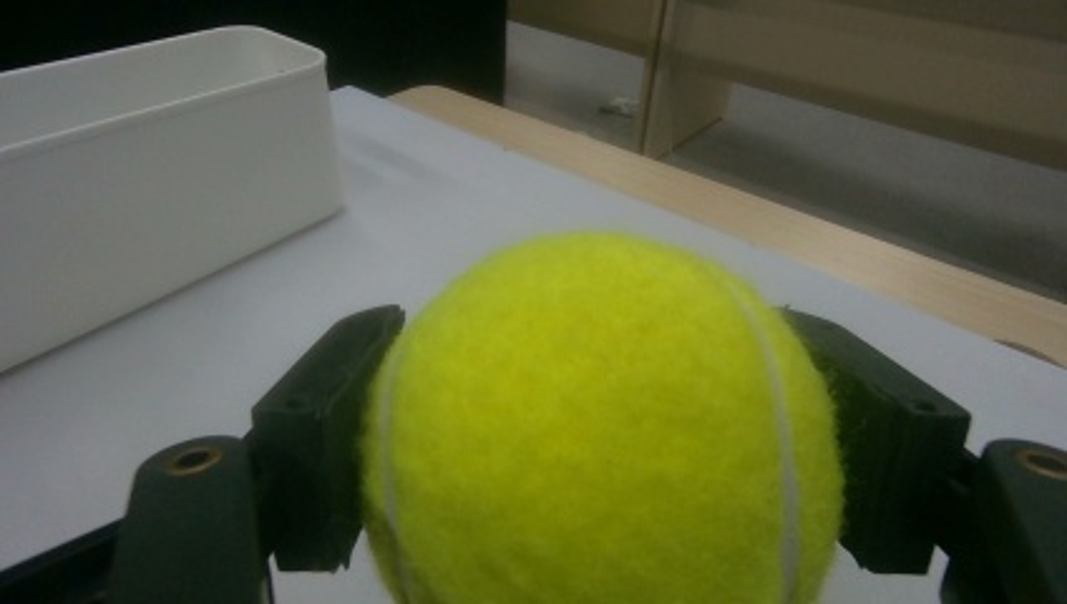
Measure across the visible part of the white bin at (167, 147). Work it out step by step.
Actual size: about 13.7 cm
Edge pixels: (128, 50), (178, 289)
Apparent size = sqrt((178 - 128)^2 + (289 - 50)^2) = 244 px
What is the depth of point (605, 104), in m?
2.117
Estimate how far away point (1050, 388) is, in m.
0.259
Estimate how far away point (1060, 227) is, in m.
1.646
